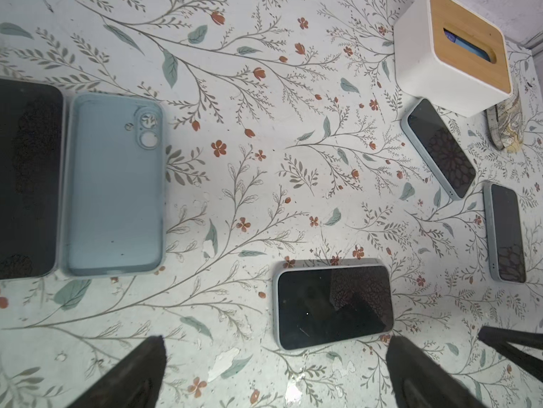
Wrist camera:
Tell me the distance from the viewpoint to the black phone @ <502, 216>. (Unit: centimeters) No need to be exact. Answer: About 39 centimeters
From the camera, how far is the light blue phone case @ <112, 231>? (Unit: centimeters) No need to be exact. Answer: About 21 centimeters
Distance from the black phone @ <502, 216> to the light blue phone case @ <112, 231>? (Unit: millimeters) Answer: About 533 millimeters
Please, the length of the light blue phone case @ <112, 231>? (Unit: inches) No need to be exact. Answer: About 6 inches
